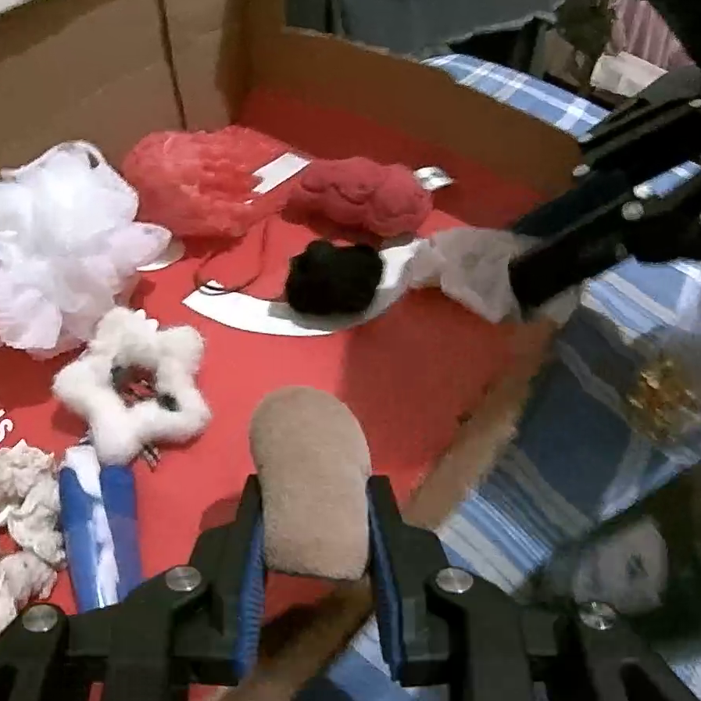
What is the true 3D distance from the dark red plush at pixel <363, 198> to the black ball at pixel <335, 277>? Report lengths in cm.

5.9cm

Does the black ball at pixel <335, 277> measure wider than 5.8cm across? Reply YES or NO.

NO

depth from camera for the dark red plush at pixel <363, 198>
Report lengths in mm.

229mm

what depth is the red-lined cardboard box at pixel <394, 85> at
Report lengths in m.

0.243m

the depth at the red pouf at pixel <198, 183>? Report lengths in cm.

21.1cm

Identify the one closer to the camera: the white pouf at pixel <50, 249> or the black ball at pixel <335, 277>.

the white pouf

